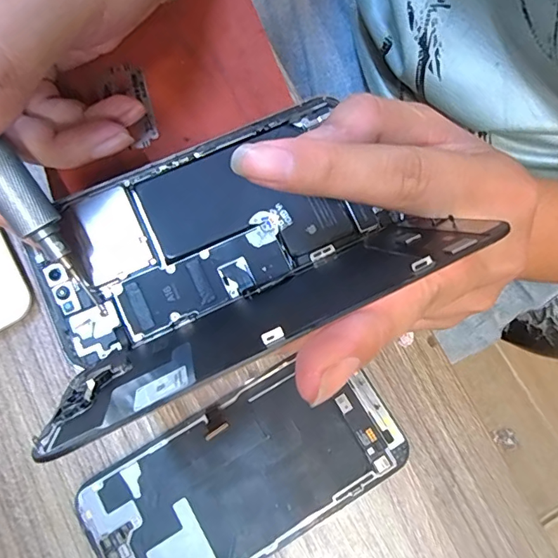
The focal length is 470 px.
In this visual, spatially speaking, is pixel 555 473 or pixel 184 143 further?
pixel 555 473

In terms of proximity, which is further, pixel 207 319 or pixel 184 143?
pixel 184 143

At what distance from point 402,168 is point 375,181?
1.0 centimetres

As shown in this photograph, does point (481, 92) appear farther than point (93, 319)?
Yes

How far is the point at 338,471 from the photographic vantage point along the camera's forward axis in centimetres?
21.1

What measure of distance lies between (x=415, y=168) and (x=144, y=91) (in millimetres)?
132

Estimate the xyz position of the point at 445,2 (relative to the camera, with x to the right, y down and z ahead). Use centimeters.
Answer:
(10.2, -17.0, 29.0)

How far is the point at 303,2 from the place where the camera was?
419mm

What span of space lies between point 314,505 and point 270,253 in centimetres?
11.5

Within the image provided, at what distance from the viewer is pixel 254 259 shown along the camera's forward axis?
0.19 meters

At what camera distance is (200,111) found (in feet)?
0.69

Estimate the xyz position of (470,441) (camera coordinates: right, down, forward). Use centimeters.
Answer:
(9.0, 7.6, 21.9)

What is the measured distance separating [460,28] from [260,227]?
208 millimetres

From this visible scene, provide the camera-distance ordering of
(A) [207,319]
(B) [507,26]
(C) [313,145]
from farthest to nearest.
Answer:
1. (B) [507,26]
2. (A) [207,319]
3. (C) [313,145]

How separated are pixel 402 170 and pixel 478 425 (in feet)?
0.45

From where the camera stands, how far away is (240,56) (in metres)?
0.22

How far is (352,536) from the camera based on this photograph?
208 mm

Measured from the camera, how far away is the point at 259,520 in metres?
0.21

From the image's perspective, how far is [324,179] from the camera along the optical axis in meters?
0.15

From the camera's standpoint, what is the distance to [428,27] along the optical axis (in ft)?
0.98

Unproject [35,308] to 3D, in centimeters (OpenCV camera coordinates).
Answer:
(-12.1, 1.5, 23.0)

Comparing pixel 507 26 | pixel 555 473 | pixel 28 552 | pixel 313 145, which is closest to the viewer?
pixel 313 145

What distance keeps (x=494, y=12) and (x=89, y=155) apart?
244 millimetres
